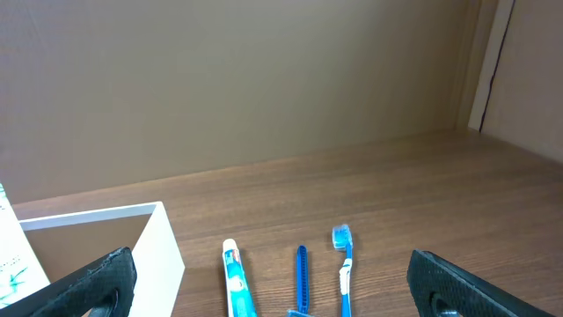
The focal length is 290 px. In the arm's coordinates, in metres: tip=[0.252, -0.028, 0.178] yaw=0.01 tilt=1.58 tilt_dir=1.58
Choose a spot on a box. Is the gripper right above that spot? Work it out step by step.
Box: pixel (71, 238)
Spot straight below the gripper: below the image
Gap right in the image ≈ -0.254 m
Gap up in the image ≈ 0.186 m
Image right, in the arm's axes = (cos(yaw), sin(yaw)) = (cos(0.01), sin(0.01)) = (1.000, 0.010)
Image up, in the arm's axes = (-sin(yaw), cos(yaw)) = (-0.010, 1.000)
Move = gap right * image right + gap up * image up = -0.254 * (1.000, 0.010) + 0.186 * (-0.010, 1.000) = (-0.256, 0.183) m
Target = tip + move = (0.252, -0.028) + (-0.256, 0.183) = (-0.004, 0.155) m
Distance to move = sqrt((-0.256)^2 + 0.183^2) = 0.315 m
Lined up (within 0.02 m)? 0.315 >= 0.02, so no
